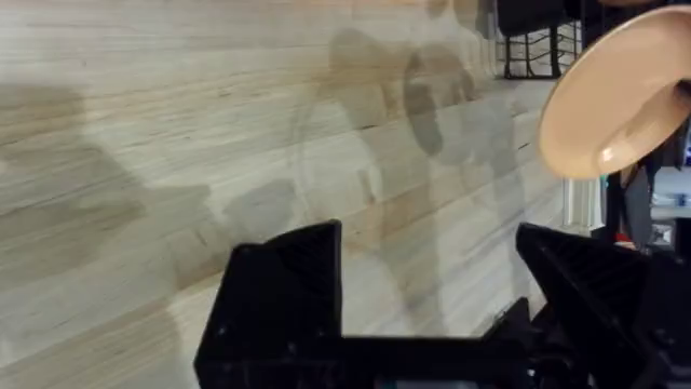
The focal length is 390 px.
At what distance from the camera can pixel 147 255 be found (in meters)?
0.304

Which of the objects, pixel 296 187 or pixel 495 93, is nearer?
pixel 296 187

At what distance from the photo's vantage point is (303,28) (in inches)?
15.40

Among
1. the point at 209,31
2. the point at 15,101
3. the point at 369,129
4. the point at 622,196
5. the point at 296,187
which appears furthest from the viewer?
the point at 622,196

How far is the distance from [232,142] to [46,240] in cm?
15.2

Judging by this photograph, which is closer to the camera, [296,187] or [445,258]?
[296,187]

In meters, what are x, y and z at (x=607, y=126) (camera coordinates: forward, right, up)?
(0.420, 0.283, 0.076)

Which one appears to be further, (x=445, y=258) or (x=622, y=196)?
(x=622, y=196)

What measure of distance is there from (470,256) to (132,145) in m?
0.503

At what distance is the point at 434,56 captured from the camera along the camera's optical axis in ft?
1.758

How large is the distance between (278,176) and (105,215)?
5.85 inches

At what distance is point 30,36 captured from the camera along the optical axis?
9.89 inches

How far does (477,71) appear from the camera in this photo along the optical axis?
0.610m

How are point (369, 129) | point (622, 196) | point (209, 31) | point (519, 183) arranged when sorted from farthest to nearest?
point (622, 196) → point (519, 183) → point (369, 129) → point (209, 31)

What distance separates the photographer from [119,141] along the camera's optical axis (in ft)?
0.943

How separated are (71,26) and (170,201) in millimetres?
136

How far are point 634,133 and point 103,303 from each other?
0.538 metres

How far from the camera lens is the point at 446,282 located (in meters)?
0.580

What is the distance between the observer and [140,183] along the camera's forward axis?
0.980 ft

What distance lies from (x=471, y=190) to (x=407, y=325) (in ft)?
0.765

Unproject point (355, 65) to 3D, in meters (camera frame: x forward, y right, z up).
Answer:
(0.439, 0.015, 0.149)

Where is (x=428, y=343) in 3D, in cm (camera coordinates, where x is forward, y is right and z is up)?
(11.3, 2.5, -4.1)

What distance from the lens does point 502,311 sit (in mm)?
704
